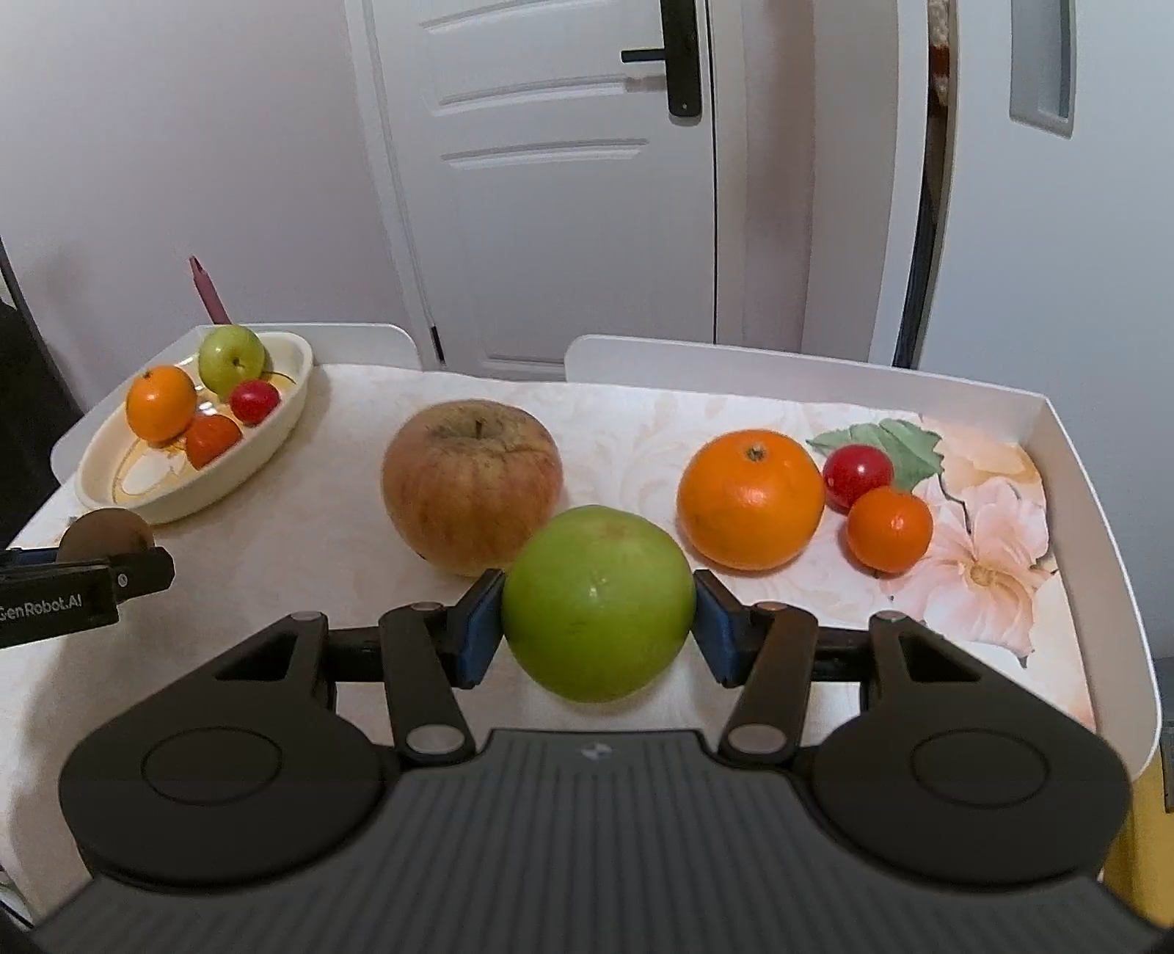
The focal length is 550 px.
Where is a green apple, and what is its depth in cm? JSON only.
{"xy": [596, 597], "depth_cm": 11.3}
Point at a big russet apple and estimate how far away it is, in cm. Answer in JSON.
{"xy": [470, 472], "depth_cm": 18.5}
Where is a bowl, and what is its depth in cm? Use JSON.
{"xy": [161, 494], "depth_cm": 22.7}
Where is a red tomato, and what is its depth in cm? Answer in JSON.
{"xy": [858, 468], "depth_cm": 22.0}
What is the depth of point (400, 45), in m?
0.965
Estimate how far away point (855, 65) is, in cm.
33.4
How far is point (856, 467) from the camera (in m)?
0.220
